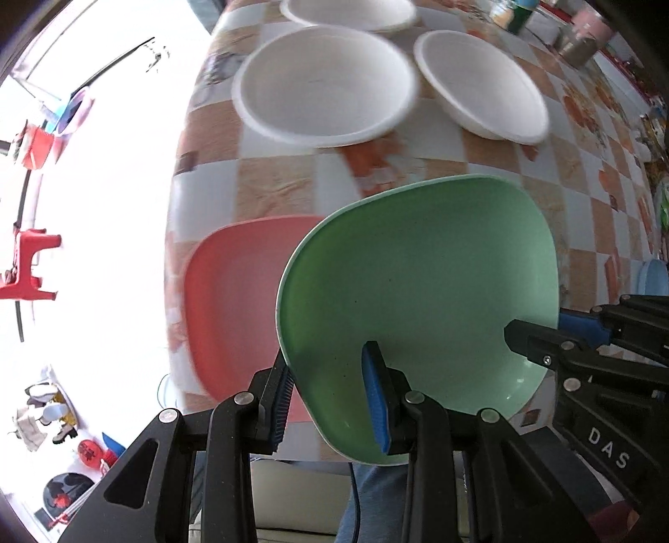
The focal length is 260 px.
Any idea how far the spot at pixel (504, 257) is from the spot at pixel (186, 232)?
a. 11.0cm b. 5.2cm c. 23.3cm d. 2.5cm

c

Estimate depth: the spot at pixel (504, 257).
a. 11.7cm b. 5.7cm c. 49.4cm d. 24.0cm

a

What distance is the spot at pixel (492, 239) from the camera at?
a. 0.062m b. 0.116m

b

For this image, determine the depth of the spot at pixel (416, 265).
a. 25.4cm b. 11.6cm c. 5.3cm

b

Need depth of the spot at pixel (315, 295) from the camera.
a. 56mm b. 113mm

b

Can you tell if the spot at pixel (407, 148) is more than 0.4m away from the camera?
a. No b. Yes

a

